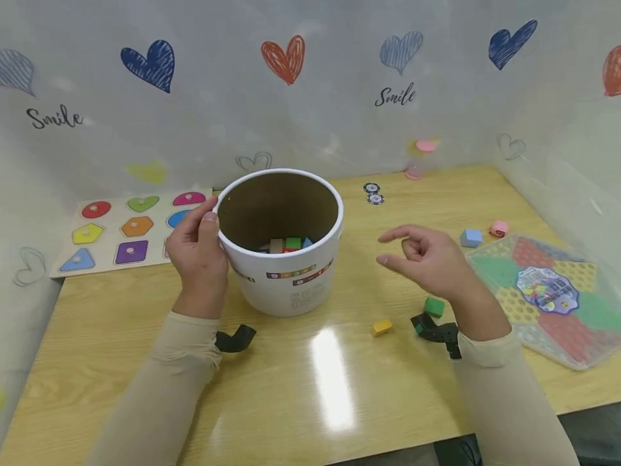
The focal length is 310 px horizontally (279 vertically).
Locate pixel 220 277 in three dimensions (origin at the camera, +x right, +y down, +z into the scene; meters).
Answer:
(-0.116, 0.064, 0.398)

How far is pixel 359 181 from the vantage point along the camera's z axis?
75.7 centimetres

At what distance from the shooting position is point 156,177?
0.686 metres

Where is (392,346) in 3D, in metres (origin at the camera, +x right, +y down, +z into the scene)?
(0.137, 0.209, 0.509)

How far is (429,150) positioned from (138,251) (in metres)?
0.681

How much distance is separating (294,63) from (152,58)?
0.716 feet

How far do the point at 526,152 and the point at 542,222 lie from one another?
17.7 cm

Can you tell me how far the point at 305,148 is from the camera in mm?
660

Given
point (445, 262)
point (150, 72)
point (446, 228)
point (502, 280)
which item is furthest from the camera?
point (446, 228)

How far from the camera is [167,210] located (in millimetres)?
696

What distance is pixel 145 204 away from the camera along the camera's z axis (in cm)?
70.0

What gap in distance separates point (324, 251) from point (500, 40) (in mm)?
527

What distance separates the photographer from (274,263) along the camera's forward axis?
384 mm

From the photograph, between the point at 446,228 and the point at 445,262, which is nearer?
the point at 445,262

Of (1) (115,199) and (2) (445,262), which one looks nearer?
(2) (445,262)

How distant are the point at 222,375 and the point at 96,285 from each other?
30.2cm

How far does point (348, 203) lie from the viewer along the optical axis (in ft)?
2.316

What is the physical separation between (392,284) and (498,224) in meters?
0.282

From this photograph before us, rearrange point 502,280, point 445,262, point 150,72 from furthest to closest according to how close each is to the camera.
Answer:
point 502,280 > point 150,72 > point 445,262

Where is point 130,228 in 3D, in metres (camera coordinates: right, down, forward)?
(-0.381, -0.010, 0.650)

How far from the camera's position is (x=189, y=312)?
392mm

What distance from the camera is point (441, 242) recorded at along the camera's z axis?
1.260 feet
